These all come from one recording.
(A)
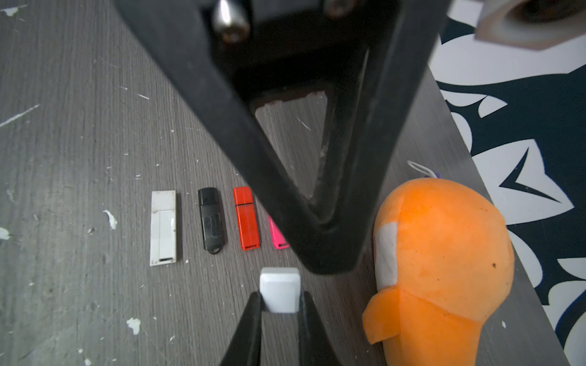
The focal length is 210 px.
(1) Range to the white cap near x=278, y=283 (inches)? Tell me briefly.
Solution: It's roughly 3.5 inches from the lens.
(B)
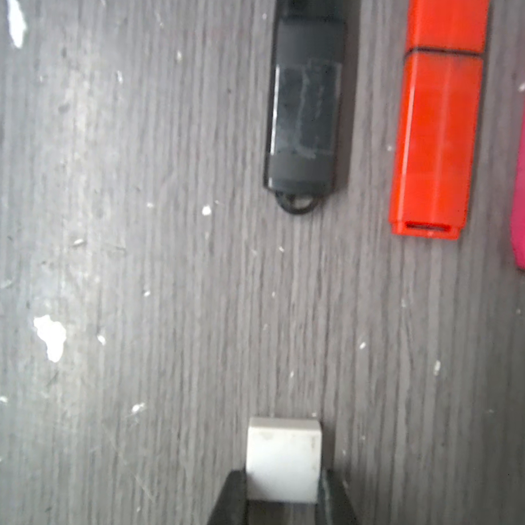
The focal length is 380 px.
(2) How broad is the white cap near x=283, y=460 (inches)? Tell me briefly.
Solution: The white cap near x=283, y=460: about 0.7 inches.
